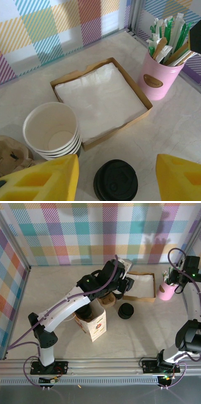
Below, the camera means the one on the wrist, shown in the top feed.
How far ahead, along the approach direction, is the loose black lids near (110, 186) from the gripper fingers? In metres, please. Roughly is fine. 0.15 metres
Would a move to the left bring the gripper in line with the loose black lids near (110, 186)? Yes
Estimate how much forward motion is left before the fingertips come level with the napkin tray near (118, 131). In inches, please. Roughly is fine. 11 inches
